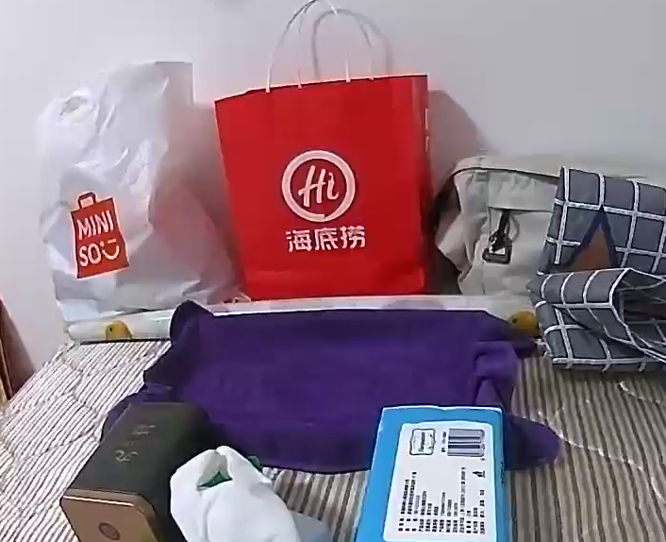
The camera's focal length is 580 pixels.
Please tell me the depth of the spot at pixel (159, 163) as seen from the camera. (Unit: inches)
About 26.4 inches.
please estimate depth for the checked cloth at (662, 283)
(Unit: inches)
About 17.5 inches.
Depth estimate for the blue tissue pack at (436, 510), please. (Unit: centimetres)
About 31.2 centimetres.
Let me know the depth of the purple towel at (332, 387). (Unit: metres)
About 0.552 metres.
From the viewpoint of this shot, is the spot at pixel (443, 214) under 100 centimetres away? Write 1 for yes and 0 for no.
1
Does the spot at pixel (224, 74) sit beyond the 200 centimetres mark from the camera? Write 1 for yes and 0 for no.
0
